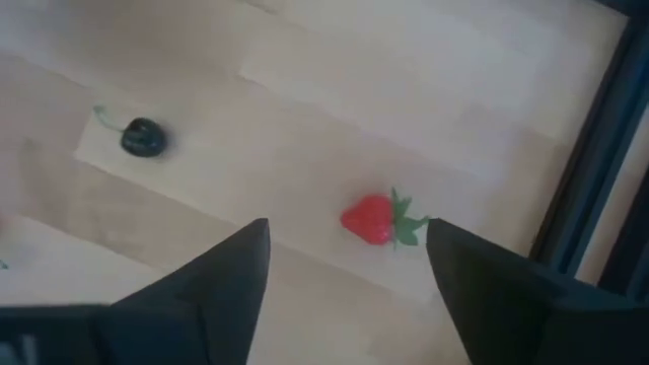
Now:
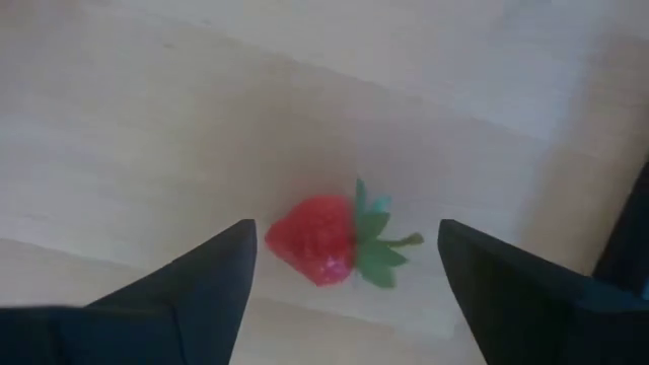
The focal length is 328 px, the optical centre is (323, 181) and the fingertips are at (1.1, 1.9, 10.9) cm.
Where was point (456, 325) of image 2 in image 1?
[433, 294]
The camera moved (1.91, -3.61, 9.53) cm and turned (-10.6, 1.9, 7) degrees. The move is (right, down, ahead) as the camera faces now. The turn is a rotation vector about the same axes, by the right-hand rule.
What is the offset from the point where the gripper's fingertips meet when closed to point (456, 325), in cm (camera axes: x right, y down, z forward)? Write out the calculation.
In image 1: (433, 294)
Lens distortion: small
Corrected for the turn = (433, 294) rotated by (10.6, -1.9, -7) degrees = (425, 216)
Disparity in y = 216 - 325 = -109 px
Pixels from centre = 216 - 181 = 35 px
Depth = (focal length * move down - pixels from centre * move ahead) / disparity = (328 * (-3.61) - 35 * 9.53) / (-109) = (-1184.08 - 333.55) / (-109) = -1517.63 / (-109) = 13.9 cm
Right of the camera = (x - centre x) * depth / focal length = (456 - 323) * 13.9 / 328 = 5.6 cm
Down from the camera = (y - centre y) * depth / focal length = (325 - 181) * 13.9 / 328 = 6.1 cm
Offset = (right, down, depth) - fingertips = (5.6, 6.1, 13.9) - (1.1, 1.9, 10.9) = (4.5, 4.2, 3.0) cm
Between the fingers? no
